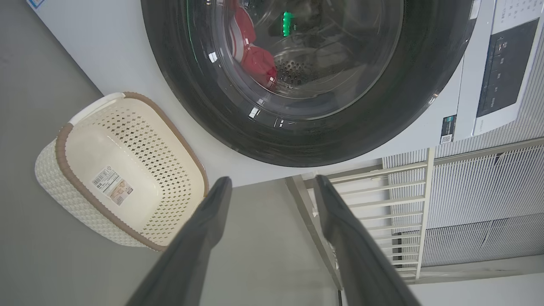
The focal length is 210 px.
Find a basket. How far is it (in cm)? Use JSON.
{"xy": [120, 170], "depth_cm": 48.6}
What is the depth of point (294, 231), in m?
1.637
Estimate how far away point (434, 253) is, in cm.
244.7
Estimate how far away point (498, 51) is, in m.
0.317
